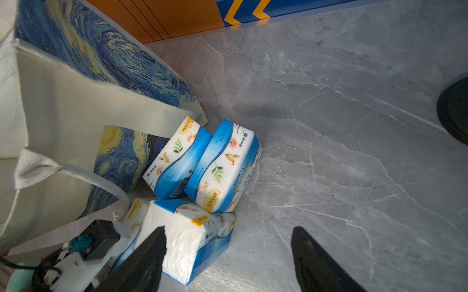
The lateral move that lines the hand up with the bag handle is 18.6 cm to the left.
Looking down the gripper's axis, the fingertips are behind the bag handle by 6.7 cm.
